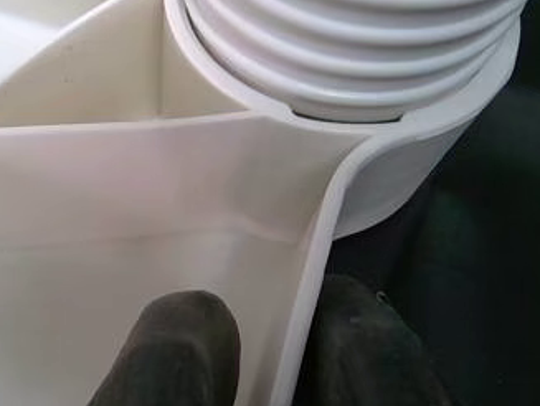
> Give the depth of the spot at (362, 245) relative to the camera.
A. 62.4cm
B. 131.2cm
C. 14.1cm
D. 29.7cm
C.
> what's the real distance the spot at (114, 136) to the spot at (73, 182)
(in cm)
1.5cm.
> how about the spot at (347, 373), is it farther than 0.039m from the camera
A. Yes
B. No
A.
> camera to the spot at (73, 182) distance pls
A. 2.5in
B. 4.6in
B.
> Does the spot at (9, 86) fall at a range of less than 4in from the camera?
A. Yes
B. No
B.
